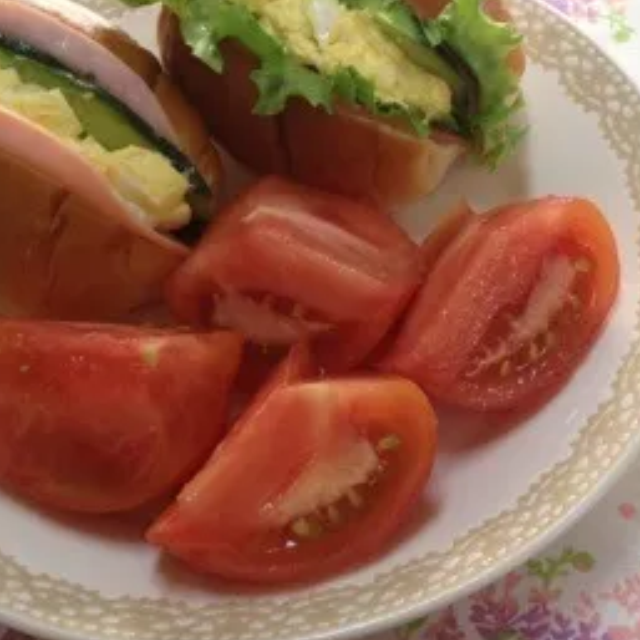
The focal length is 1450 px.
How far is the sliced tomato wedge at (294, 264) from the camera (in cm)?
36.0
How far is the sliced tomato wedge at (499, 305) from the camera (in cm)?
35.6
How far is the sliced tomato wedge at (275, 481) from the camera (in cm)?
32.2
